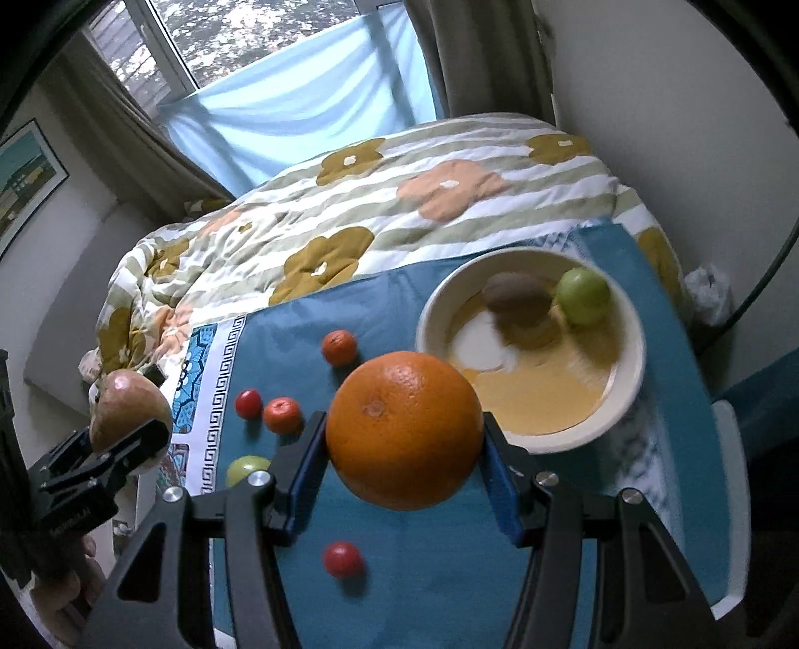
Would the orange go between two walls 7.2cm apart?
A) No
B) Yes
B) Yes
Which one is closer to the lens, the cream bowl or the orange, in this image?
A) the cream bowl
B) the orange
B) the orange
